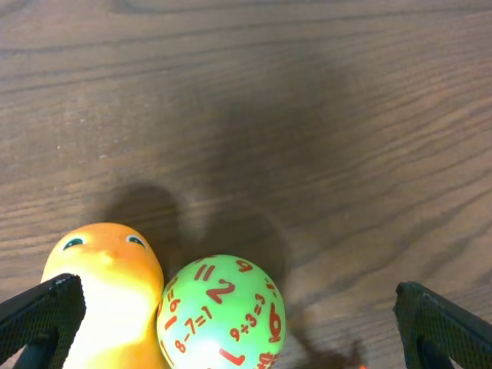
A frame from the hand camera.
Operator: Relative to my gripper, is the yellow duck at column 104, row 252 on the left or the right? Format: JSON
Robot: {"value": "left"}
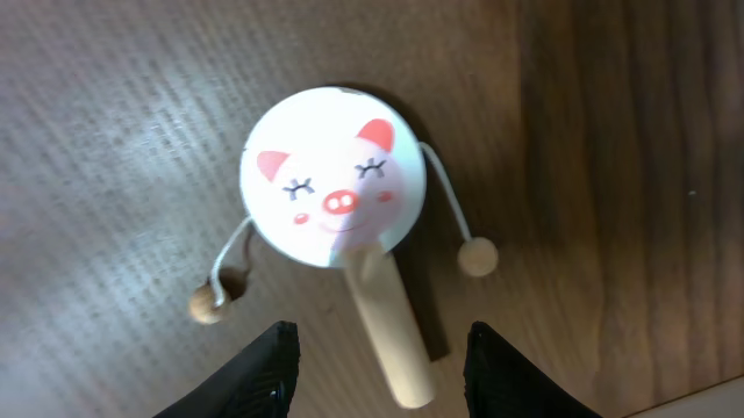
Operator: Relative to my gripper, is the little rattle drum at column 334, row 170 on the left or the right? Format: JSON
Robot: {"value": "left"}
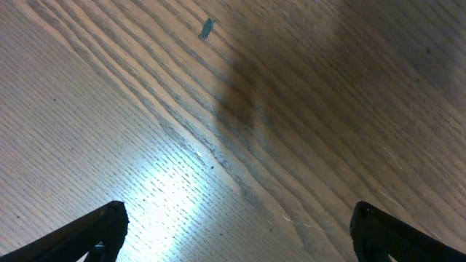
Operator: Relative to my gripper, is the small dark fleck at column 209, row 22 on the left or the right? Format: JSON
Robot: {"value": "left"}
